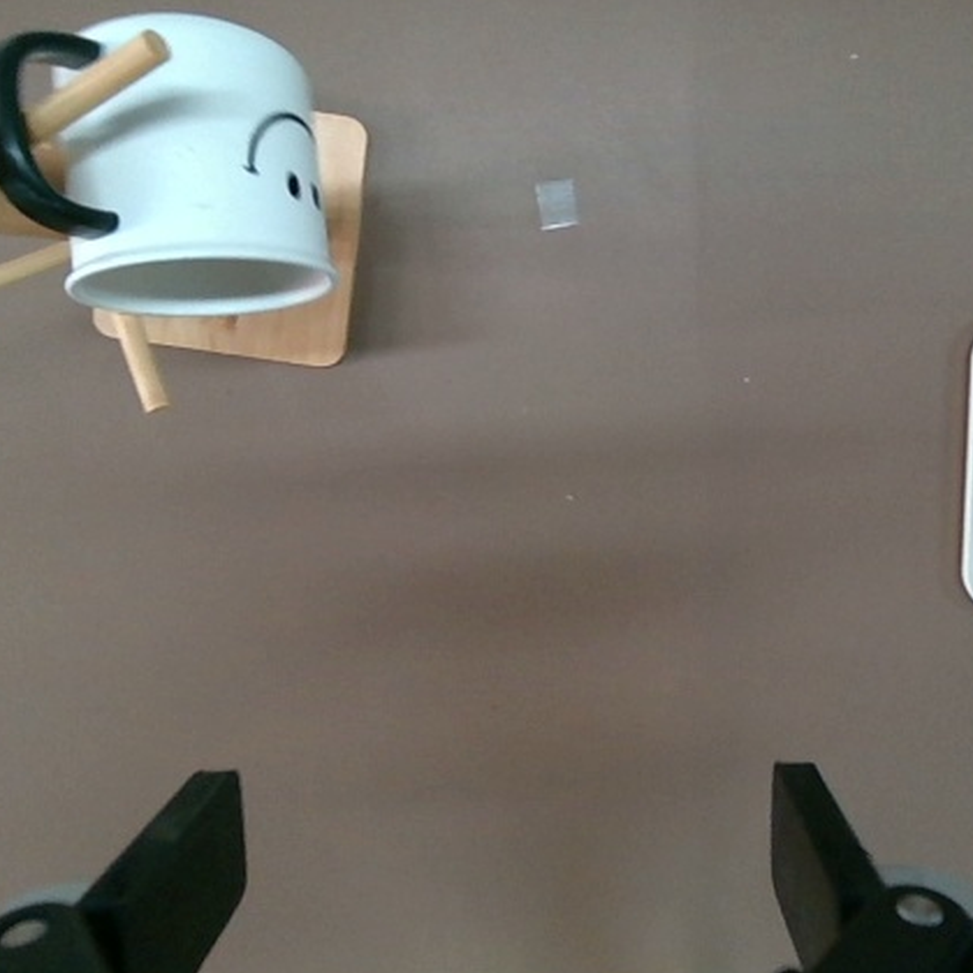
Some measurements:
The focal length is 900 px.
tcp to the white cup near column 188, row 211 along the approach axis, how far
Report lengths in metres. 0.141m
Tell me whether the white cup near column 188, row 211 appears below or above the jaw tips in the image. above
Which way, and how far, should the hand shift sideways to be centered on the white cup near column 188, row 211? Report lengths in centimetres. 11.6cm to the left
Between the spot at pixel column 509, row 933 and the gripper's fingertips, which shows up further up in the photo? the gripper's fingertips
